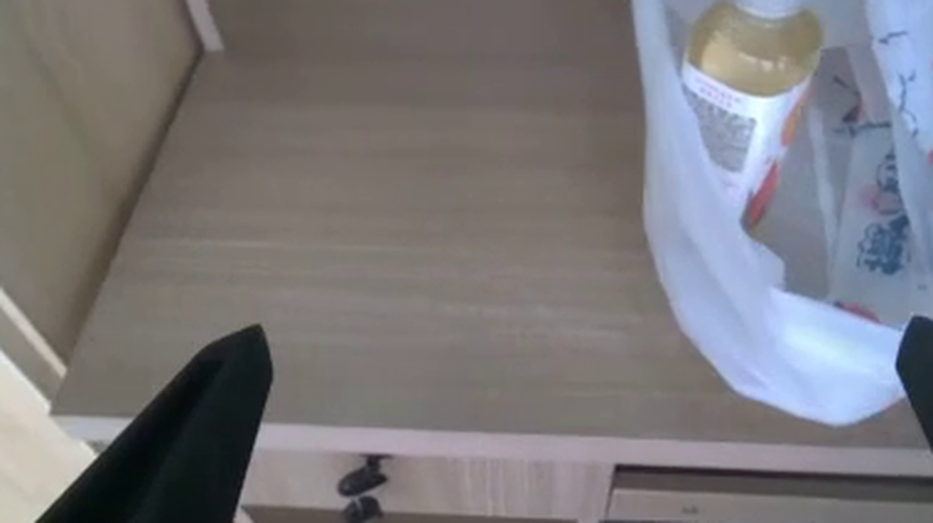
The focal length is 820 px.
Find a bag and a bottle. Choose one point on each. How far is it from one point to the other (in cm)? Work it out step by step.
Bag: at (885, 232), depth ≈ 48.9 cm
Bottle: at (754, 50), depth ≈ 38.6 cm
Offset across the image ≈ 13.0 cm
Depth offset = 48.9 - 38.6 = 10.3 cm
Total distance = sqrt(offset across the image^2 + depth offset^2) = sqrt(13.0^2 + 10.3^2) = 16.6 cm
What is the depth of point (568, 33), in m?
0.627
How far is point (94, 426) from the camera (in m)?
0.452
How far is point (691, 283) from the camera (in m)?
0.415
